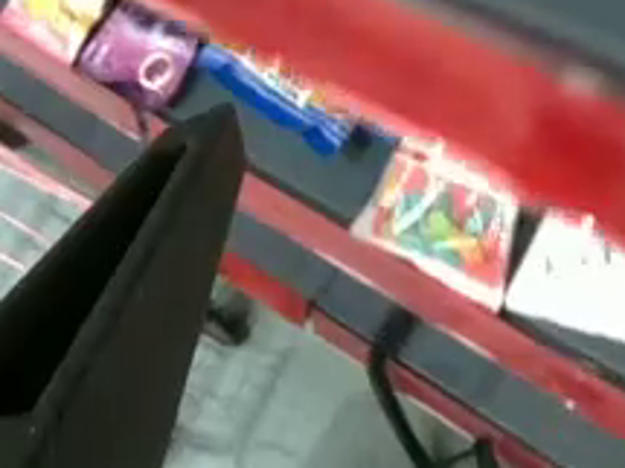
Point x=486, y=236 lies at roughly 643 mm from the camera.
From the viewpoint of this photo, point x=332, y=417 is 1196 mm away.
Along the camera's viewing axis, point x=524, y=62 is 214 mm out.
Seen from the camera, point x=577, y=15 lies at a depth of 211 mm.
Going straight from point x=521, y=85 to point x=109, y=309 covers 142 mm.
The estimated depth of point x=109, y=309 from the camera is 98 mm.
